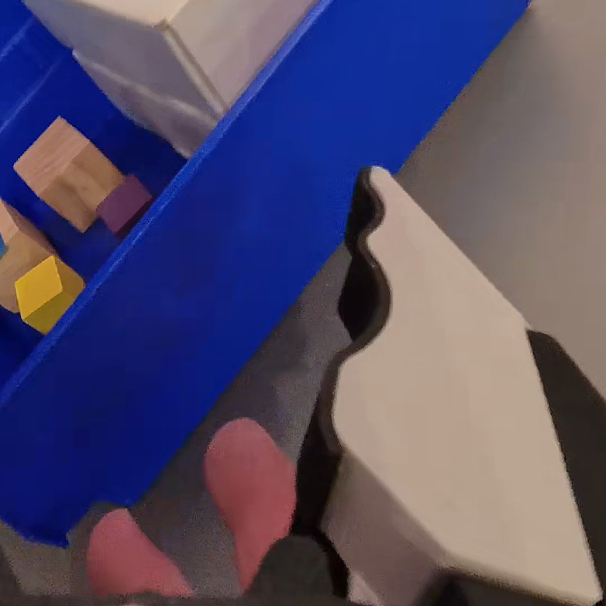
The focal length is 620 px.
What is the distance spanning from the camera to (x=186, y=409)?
23.4 centimetres

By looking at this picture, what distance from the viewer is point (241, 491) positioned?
158 millimetres

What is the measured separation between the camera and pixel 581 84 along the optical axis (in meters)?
0.261

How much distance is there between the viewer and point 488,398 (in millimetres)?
87
